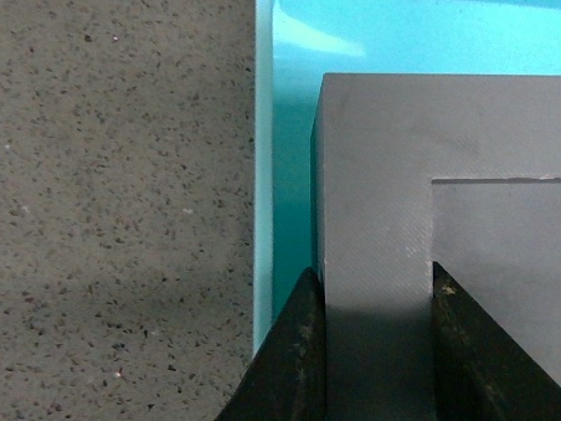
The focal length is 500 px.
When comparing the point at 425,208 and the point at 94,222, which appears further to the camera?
the point at 94,222

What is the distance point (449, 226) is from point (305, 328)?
0.131 feet

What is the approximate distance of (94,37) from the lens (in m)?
0.228

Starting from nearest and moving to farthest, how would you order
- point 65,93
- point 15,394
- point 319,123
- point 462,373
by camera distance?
point 462,373, point 319,123, point 15,394, point 65,93

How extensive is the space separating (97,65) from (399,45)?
14.2 centimetres

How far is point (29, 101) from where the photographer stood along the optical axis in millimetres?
218

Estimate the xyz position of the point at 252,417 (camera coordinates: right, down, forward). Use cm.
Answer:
(-0.3, 2.6, 6.4)

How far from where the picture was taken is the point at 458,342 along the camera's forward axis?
7.7 centimetres

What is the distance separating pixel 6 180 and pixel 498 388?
20.3 cm

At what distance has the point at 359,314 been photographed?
8.7 centimetres

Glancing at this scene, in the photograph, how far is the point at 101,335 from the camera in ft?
0.649

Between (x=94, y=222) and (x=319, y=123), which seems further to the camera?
(x=94, y=222)

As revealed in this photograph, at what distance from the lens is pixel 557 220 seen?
101 millimetres

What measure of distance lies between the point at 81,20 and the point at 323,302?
199 mm

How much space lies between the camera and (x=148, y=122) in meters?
0.221

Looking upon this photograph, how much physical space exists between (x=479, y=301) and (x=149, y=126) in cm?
16.5

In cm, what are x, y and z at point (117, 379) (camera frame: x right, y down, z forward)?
(-6.1, 6.4, 19.5)

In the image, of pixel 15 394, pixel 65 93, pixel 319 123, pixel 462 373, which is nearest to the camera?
pixel 462 373

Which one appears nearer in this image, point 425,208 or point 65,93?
point 425,208

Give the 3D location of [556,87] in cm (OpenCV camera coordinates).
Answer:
(5.4, -2.4, 9.2)

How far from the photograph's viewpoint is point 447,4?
0.248m

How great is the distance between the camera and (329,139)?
0.300 feet

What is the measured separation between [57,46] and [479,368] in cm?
22.2
